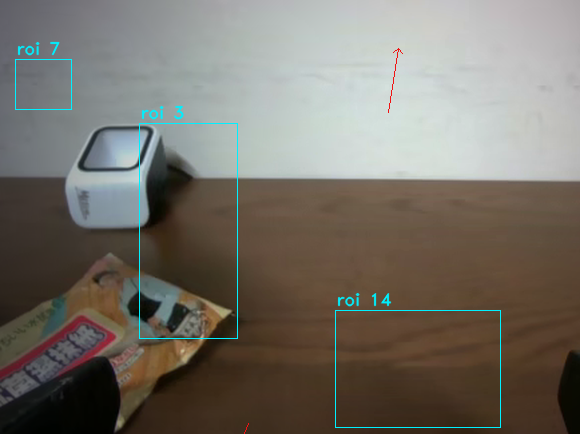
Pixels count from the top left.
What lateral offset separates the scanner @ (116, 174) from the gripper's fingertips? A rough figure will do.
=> left 0.23 meters
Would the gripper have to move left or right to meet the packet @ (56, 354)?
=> left
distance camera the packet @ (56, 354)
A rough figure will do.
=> 0.28 meters
